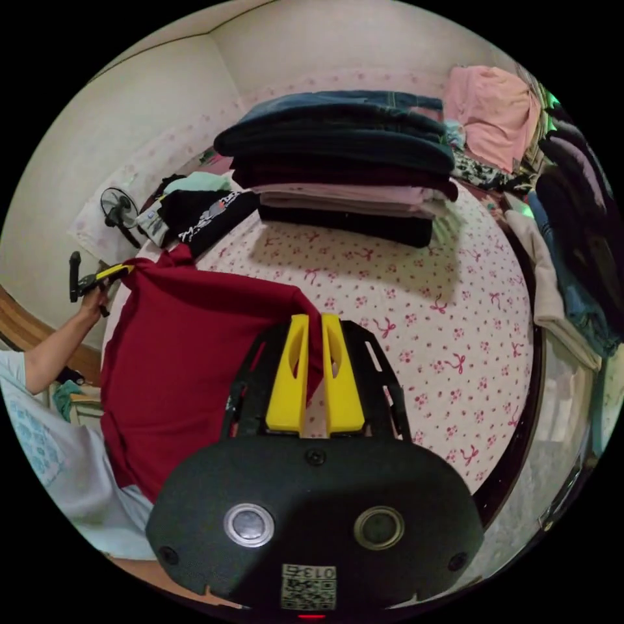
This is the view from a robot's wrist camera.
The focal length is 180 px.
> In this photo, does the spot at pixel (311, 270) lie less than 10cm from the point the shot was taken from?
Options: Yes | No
No
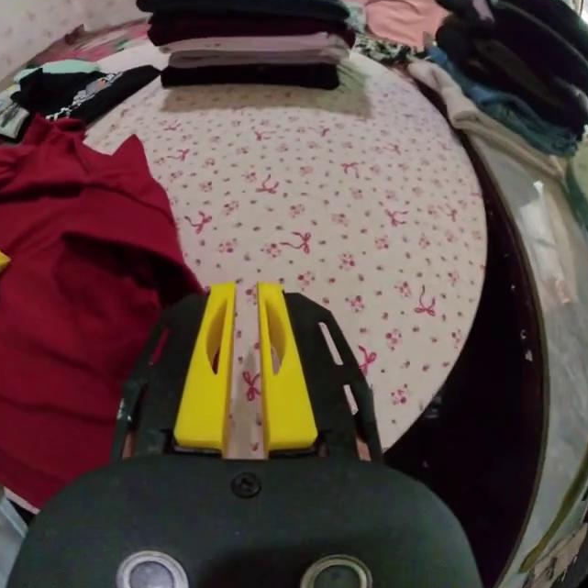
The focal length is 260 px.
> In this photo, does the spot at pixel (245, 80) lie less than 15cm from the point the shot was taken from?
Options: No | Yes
No
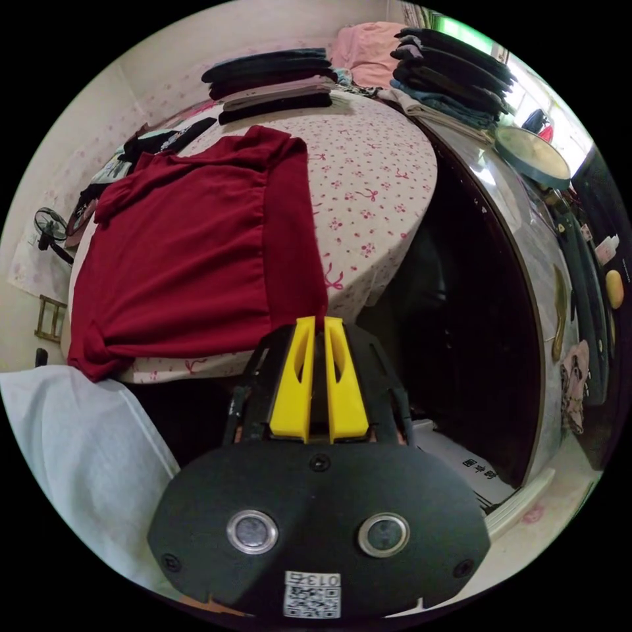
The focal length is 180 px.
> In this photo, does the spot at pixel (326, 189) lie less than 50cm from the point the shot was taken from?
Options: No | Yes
Yes
